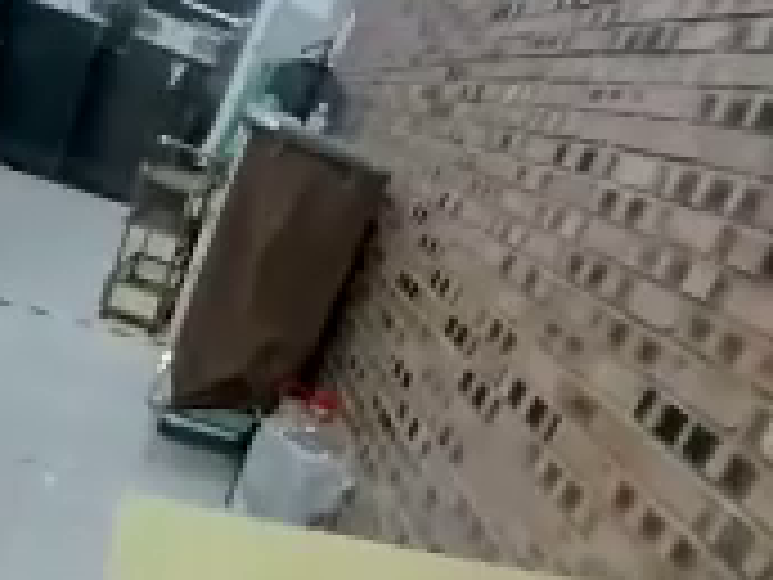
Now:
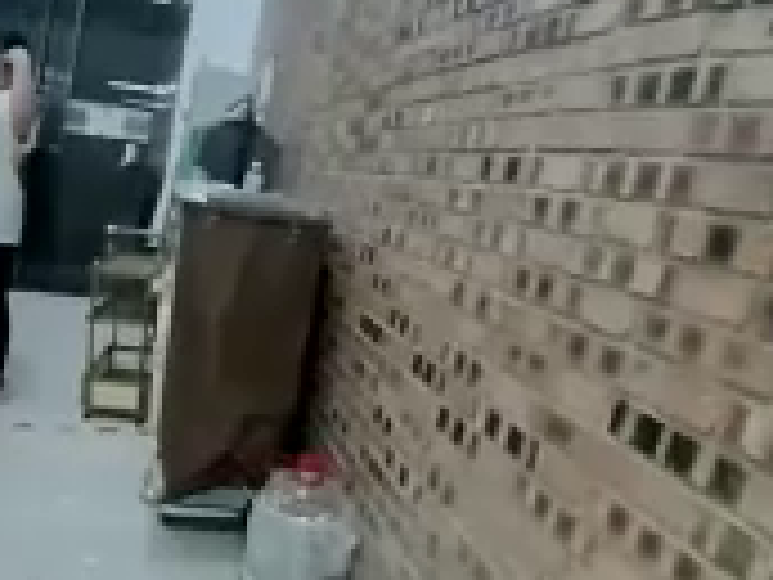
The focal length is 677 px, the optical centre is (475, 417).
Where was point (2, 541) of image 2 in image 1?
[2, 414]
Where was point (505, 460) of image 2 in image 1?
[522, 429]
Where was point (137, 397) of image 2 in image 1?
[156, 307]
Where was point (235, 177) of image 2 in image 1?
[301, 114]
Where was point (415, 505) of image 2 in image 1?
[420, 459]
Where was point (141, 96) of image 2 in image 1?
[214, 20]
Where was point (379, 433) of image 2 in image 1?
[396, 386]
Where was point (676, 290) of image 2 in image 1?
[725, 298]
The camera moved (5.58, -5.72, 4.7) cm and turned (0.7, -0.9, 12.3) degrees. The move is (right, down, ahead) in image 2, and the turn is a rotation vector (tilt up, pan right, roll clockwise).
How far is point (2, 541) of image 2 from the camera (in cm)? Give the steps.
In image 1: (2, 414)
Lens distortion: too large to triangulate
Depth ≈ 178.3 cm
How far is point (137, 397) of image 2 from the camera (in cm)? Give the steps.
In image 1: (156, 307)
Lens distortion: too large to triangulate
Depth ≈ 292.4 cm
